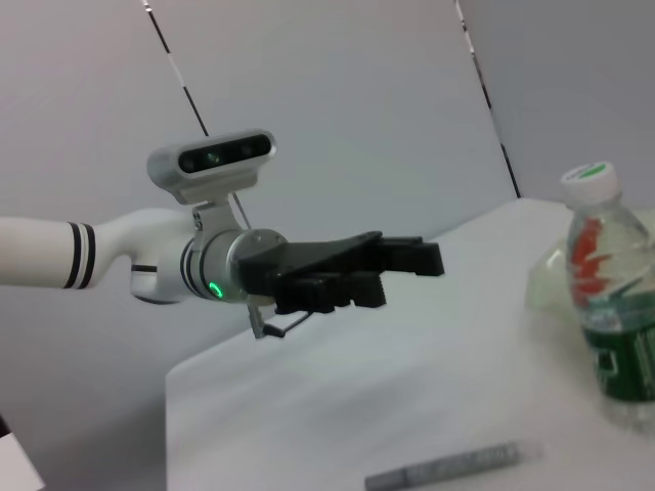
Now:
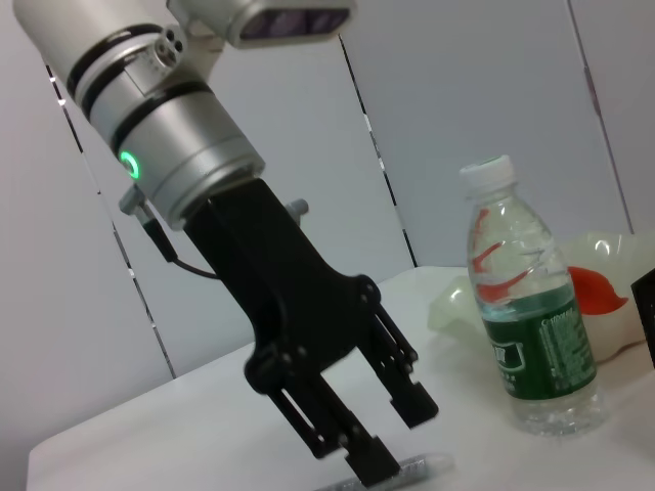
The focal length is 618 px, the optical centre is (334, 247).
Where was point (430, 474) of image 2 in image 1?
[519, 459]
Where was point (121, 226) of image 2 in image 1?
hidden
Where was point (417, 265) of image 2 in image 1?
[519, 195]
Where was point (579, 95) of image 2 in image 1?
out of view
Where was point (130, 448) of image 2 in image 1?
[247, 382]
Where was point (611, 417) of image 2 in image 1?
out of view
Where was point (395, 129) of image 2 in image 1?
[500, 57]
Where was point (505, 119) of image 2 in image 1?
[622, 59]
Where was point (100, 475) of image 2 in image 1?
[224, 408]
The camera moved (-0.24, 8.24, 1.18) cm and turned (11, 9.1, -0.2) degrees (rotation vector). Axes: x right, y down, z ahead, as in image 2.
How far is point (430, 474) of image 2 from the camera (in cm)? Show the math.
Match in image 1: (519, 459)
Lens distortion: small
Without the rotation = (519, 459) rotated by (-11, -9.1, 0.2) degrees = (426, 593)
Shift in y = 593 - 474 = 119 px
Pixels from centre = 593 - 247 = 346 px
Depth = (focal length * move down - pixels from centre * move ahead) / shift = (618 * 8.24 - 346 * 1.18) / 119 = (5092.32 - 408.28) / 119 = 4684.04 / 119 = 39.4 cm
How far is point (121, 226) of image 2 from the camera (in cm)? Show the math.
Match in image 1: hidden, so can't triangulate
Depth by eye: about 83.2 cm
